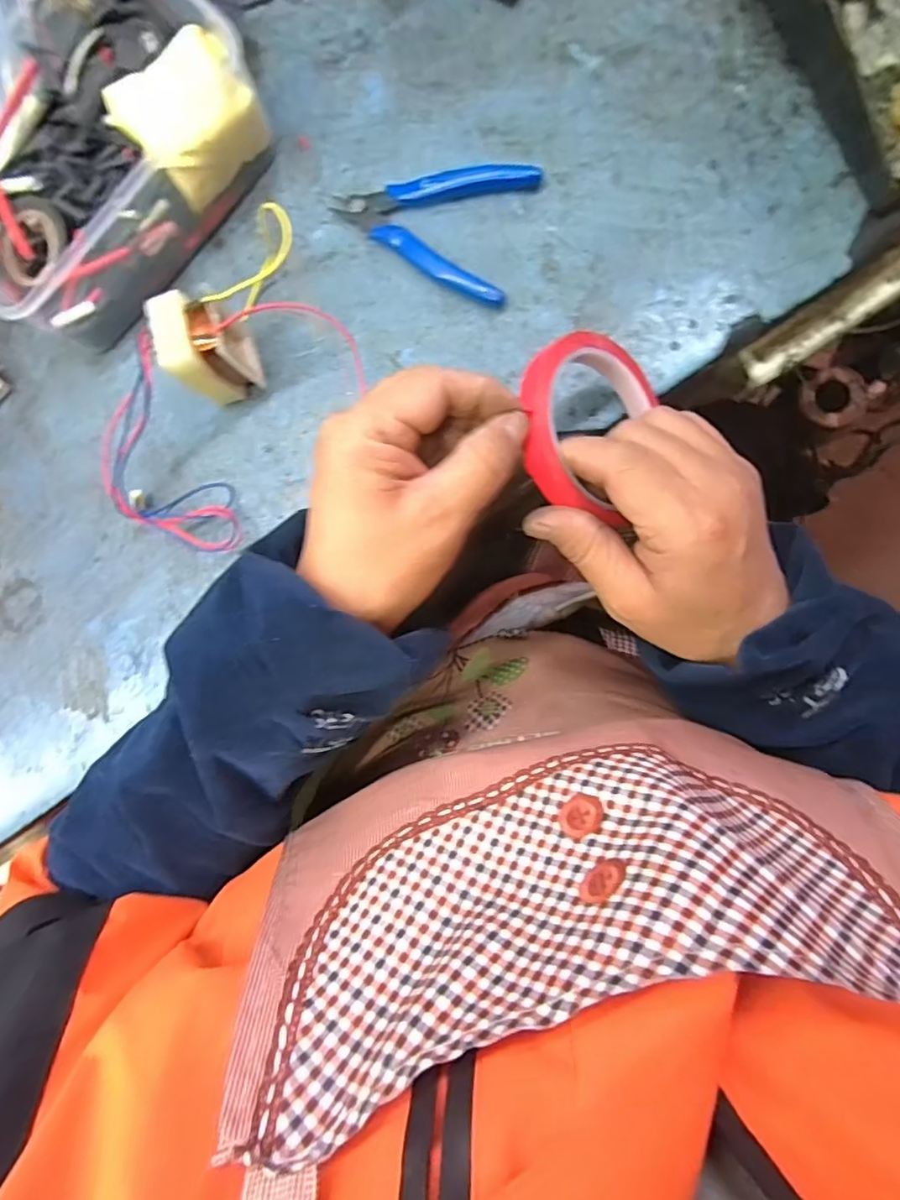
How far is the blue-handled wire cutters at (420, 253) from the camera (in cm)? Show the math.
Opposite edges: (332, 210), (544, 176)
Actual span ≈ 12.8 cm
Span in the image = √((544 − 332)² + (210 − 176)²) = 215 px
Focal length ≈ 580 px
Distance = focal length × actual span ÷ span in the image = 580 × 12.8 ÷ 215 = 34.5 cm
